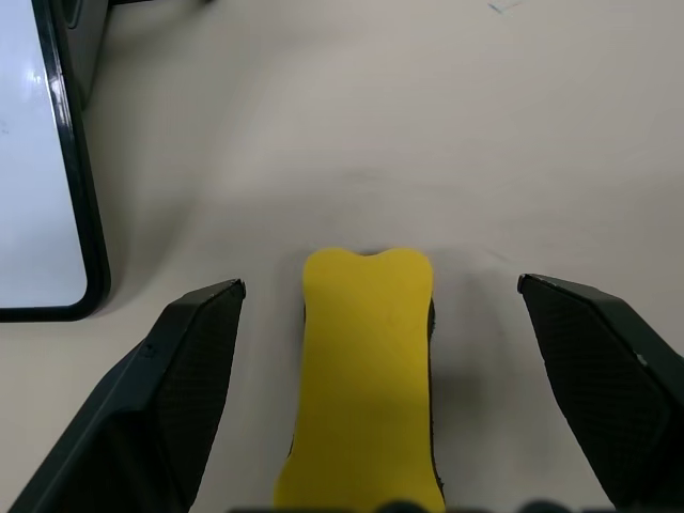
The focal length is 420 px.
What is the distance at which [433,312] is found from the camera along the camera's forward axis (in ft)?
0.371

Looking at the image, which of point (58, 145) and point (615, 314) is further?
point (58, 145)

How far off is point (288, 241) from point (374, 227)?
2.6 cm

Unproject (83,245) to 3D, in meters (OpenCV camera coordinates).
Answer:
(-0.069, -0.003, 0.115)

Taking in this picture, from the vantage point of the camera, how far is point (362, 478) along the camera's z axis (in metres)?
0.087

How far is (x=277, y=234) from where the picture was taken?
12.8 centimetres

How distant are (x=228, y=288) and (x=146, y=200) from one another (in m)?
0.058

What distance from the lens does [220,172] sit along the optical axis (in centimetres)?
13.3

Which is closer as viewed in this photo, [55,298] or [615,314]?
[615,314]

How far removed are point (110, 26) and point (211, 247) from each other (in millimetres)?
91

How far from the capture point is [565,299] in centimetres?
8.3

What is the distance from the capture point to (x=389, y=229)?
0.415 ft

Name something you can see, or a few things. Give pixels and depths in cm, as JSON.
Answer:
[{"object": "yellow eraser", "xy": [366, 374], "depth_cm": 9.6}]

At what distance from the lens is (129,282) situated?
124 mm

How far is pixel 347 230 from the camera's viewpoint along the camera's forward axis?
12.7 centimetres

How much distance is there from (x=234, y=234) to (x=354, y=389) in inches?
2.38

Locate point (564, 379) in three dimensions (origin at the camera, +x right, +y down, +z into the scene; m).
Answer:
(0.046, 0.025, 0.083)

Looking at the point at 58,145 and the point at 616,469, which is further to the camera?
the point at 58,145
